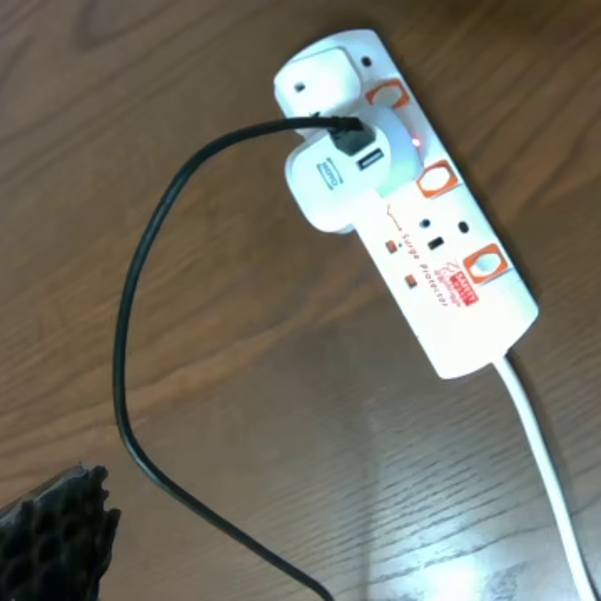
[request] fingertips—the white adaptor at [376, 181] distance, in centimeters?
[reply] 20.0
